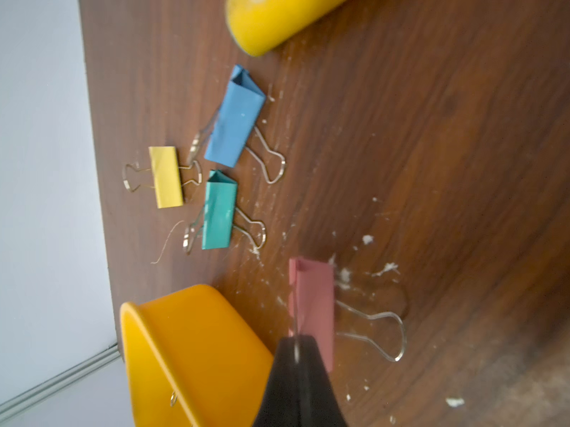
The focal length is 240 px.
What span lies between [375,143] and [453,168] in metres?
0.031

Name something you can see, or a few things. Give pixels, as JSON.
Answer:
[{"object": "pink clip", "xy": [315, 296]}]

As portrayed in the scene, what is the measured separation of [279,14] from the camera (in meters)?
0.102

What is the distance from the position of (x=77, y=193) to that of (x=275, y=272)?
0.491 metres

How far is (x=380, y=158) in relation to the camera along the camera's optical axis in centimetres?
10.5

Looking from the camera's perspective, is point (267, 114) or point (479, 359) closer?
point (479, 359)

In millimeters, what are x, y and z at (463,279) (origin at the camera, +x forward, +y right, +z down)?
(92, 69, 24)

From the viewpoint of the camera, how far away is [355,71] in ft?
0.347

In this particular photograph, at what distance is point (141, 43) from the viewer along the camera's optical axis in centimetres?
23.6

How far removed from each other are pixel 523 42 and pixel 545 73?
11 mm

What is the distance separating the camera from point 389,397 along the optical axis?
0.400ft

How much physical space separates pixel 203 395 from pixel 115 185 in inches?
14.42

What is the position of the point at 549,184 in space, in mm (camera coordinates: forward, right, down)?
(73, 81, -8)

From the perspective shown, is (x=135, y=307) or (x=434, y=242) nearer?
(x=434, y=242)

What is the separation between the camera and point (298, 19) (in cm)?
10.4

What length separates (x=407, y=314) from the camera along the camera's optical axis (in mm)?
109

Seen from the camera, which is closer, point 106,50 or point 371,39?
point 371,39

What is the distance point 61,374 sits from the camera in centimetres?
64.9
